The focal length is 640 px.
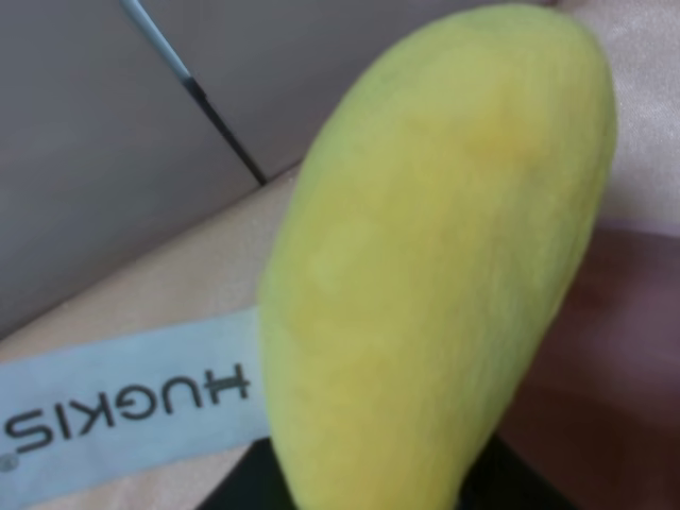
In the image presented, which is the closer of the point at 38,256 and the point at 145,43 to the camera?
the point at 145,43

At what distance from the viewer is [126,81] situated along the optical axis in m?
0.203

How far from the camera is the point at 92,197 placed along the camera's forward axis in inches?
9.29

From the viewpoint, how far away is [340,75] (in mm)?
239

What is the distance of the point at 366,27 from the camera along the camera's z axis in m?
0.227

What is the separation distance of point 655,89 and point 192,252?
6.65 inches

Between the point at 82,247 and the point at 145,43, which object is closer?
the point at 145,43

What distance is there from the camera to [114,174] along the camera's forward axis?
0.761 feet

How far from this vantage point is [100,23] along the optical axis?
181 millimetres

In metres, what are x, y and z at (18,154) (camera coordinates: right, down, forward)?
(-0.103, -0.031, 0.209)

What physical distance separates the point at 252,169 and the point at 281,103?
27 millimetres

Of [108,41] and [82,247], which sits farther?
[82,247]

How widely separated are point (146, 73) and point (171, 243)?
0.065 m

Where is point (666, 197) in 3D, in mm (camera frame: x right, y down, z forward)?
(103, -17, 205)

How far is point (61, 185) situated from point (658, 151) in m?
0.200

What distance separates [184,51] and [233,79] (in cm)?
2.2

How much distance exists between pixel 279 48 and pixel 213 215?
66 millimetres

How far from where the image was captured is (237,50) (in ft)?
0.697

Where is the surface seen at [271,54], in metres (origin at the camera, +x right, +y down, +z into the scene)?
(-0.023, -0.067, 0.220)

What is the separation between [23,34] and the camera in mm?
173

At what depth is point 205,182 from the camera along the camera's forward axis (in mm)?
244
